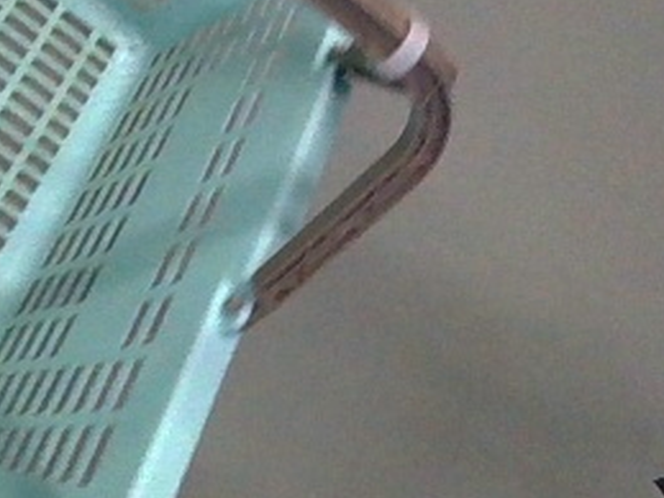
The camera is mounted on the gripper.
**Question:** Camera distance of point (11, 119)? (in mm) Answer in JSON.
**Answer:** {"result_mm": 564}

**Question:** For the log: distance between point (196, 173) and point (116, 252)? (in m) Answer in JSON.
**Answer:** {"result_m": 0.05}

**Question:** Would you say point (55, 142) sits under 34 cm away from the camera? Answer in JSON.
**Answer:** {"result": false}

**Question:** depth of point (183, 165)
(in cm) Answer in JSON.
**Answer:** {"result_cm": 49}

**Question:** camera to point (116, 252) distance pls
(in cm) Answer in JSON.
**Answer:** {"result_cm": 48}

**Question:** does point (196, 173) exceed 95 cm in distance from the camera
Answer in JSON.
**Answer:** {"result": false}

